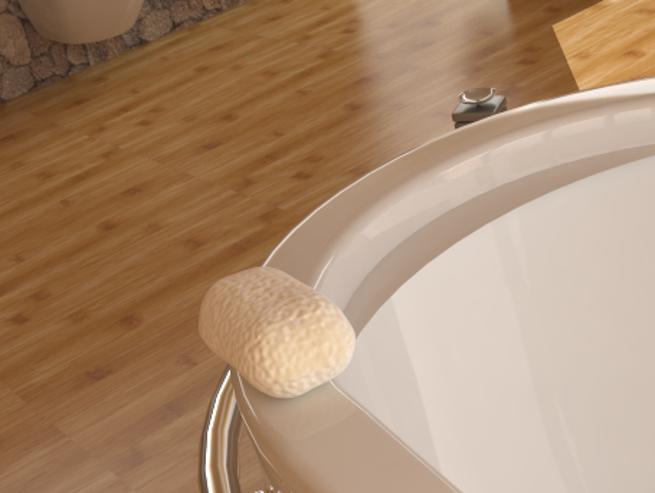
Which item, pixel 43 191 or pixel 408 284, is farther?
pixel 43 191

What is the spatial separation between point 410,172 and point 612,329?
34cm

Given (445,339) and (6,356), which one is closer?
(445,339)

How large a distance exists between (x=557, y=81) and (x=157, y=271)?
4.16 ft

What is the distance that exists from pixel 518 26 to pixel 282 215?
1288 mm

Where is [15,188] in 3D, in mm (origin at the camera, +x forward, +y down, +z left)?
(3668, -169, 908)

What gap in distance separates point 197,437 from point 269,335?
51.6 inches

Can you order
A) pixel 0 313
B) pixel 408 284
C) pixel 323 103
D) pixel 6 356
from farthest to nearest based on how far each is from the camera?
pixel 323 103
pixel 0 313
pixel 6 356
pixel 408 284

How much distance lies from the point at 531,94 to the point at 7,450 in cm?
176

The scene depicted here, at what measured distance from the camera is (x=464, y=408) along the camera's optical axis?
4.94 ft

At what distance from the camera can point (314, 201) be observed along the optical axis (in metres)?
3.15

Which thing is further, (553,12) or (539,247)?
(553,12)

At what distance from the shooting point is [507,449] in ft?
5.07

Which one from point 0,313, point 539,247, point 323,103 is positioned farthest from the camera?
point 323,103

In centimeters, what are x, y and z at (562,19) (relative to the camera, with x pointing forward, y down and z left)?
(398, -70, -73)

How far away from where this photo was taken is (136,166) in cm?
362

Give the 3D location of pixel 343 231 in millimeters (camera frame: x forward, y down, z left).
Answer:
(1360, -16, -16)

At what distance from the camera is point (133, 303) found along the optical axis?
2.86 meters

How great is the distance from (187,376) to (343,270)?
49.2 inches

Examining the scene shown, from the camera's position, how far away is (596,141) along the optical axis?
1.52 m

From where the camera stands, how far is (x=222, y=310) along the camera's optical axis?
3.66ft

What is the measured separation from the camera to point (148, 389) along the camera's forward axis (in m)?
2.51

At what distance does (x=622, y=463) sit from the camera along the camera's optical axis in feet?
5.28
